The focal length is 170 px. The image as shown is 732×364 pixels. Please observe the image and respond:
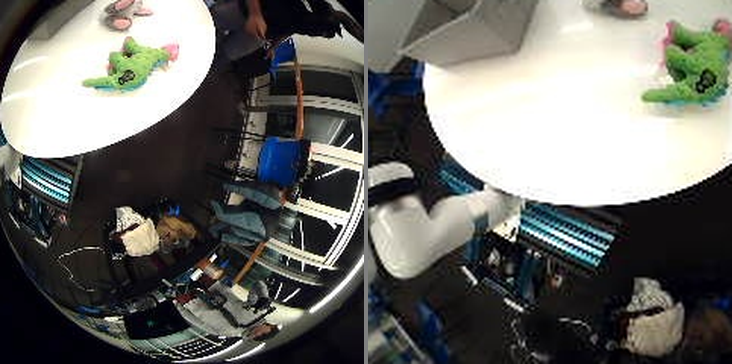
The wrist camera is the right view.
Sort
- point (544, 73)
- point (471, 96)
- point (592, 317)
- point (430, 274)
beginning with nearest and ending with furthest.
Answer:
1. point (544, 73)
2. point (471, 96)
3. point (592, 317)
4. point (430, 274)

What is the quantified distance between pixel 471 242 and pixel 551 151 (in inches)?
19.84

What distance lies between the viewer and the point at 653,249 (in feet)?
3.022

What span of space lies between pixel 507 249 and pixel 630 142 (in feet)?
2.304

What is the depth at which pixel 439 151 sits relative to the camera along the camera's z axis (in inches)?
66.50

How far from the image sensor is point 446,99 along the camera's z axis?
17.65 inches

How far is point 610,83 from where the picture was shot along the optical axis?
0.293 m

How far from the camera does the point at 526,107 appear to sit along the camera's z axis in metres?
0.359

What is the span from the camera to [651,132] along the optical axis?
0.273 m

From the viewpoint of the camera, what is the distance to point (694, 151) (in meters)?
0.244

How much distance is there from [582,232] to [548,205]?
0.110 m

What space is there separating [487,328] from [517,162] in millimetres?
2531

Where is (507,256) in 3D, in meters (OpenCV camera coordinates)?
(-0.204, 0.351, 0.758)

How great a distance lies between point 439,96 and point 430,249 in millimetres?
482

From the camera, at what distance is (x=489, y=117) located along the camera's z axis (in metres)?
0.395

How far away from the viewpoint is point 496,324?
5.395 ft

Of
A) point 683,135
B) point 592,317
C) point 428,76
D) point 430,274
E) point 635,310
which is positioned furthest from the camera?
point 430,274

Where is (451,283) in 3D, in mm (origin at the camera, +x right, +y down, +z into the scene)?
(-1336, 1314, 1836)

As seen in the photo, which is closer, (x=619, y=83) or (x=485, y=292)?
(x=619, y=83)

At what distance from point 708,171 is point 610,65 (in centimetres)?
27.1

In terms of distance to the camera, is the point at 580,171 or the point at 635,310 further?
the point at 635,310

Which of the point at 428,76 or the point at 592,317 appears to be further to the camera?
the point at 592,317

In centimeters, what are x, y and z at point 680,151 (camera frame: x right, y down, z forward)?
(23.0, -6.0, 25.4)
